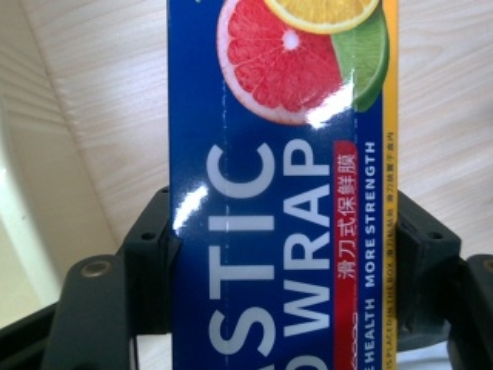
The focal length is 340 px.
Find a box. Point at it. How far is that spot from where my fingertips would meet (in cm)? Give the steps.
Where the fingertips would meet: pixel (270, 207), depth ~ 11.4 cm
Box: pixel (278, 185), depth ~ 7.8 cm
Ahead = object depth - fingertip depth = 7.8 - 11.4 = -3.6 cm
Right of the fingertips ~ -0.1 cm
Down from the fingertips ~ -0.7 cm
Total distance = sqrt(ahead**2 + right**2 + down**2) = sqrt((-3.6)**2 + (-0.1)**2 + (-0.7)**2) = 3.7 cm
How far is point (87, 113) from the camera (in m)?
0.276
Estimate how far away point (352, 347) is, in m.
0.080
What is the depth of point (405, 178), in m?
0.337
